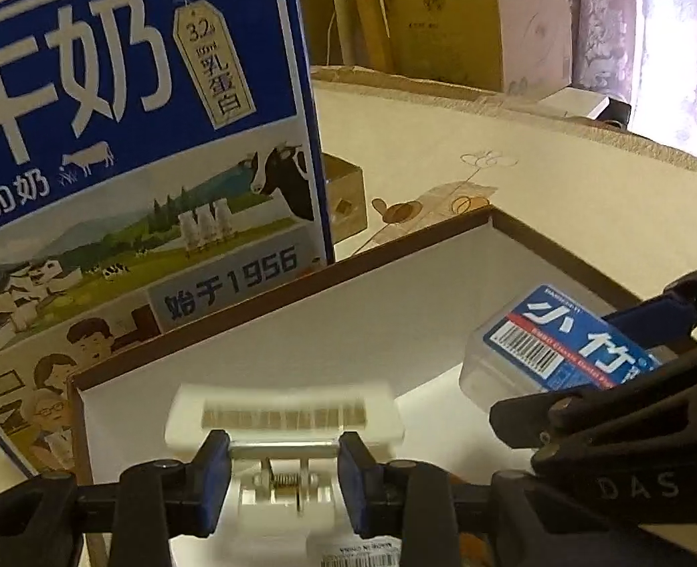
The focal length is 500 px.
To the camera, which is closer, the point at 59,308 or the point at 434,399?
the point at 59,308

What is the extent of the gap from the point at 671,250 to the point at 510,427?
40.5cm

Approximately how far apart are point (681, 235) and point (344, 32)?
918 millimetres

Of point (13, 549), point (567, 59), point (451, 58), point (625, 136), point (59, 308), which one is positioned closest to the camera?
point (13, 549)

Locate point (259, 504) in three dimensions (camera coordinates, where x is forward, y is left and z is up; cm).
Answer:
(16.0, 3.0, -7.7)

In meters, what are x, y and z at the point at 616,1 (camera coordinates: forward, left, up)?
(1.166, -0.827, 0.847)

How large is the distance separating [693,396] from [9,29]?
0.798 feet

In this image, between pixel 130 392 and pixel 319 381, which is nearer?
pixel 130 392

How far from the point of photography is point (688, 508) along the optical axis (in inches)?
2.69

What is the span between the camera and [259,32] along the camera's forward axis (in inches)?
7.98

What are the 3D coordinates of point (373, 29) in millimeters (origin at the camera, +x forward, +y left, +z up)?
(945, -65, 526)

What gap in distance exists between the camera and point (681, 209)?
1.644ft

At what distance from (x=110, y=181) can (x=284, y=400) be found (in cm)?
12.1

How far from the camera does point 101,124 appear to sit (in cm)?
18.4

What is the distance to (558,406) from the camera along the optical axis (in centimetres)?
13.0

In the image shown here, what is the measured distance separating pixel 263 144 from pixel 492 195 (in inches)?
14.67

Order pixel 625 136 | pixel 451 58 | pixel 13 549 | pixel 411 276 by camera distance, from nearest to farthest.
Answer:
pixel 13 549 < pixel 411 276 < pixel 625 136 < pixel 451 58

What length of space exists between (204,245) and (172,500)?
6.36 inches

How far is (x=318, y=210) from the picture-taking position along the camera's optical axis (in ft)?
0.87

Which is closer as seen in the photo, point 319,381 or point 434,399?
point 319,381

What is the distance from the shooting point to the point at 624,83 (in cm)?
130.9

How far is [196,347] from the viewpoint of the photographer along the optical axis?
0.732 ft

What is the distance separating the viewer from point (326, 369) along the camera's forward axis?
0.891 ft
